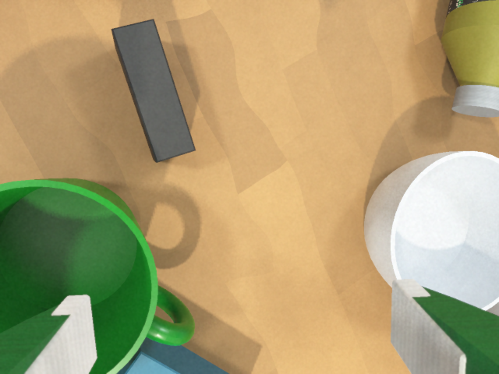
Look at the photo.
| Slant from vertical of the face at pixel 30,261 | 90° |
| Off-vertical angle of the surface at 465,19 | 14° |
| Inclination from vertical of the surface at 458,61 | 7° |
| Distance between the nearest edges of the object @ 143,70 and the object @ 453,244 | 12.1cm |
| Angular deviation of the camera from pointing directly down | 16° |
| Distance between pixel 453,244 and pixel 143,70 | 24.8cm |
